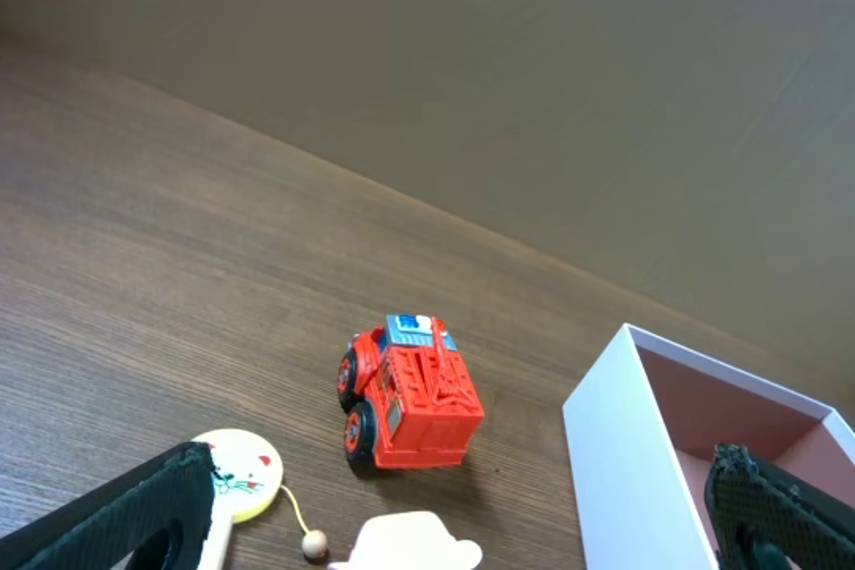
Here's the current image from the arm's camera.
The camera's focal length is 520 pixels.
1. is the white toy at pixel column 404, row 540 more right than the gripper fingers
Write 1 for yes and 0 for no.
0
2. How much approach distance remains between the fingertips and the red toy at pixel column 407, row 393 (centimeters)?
Approximately 13.7 cm
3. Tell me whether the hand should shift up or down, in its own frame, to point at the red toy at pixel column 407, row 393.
Down
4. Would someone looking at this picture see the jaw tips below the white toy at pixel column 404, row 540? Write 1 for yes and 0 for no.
0
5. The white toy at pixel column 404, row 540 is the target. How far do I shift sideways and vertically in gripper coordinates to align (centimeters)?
2.5 cm left; 12.3 cm down
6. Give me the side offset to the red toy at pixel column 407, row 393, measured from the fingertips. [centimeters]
2.8 cm left
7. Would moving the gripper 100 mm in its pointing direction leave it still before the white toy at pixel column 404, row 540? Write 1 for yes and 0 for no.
0
